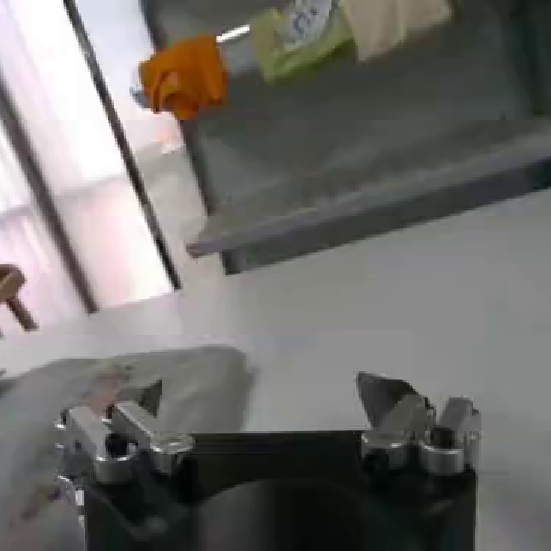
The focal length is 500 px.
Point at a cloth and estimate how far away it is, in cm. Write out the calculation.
Position in the image: (183, 74)
Opposite edges: (146, 93), (224, 66)
Size in the image = √((224 − 146)² + (93 − 66)²) = 83 px
Real size ≈ 18.5 cm
Depth = focal length × real size ÷ size in the image = 500 × 18.5 ÷ 83 = 111.4 cm
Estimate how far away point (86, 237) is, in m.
1.928
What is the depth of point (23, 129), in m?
1.820
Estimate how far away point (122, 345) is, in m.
0.524
